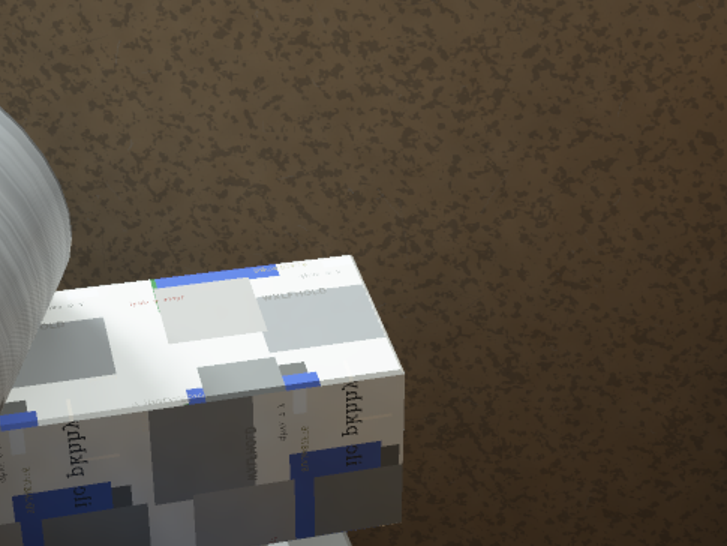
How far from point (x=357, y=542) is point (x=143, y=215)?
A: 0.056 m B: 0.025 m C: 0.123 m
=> C
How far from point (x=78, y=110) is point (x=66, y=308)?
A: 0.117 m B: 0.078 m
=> A
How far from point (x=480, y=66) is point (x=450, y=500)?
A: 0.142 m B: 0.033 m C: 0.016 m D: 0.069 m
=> A
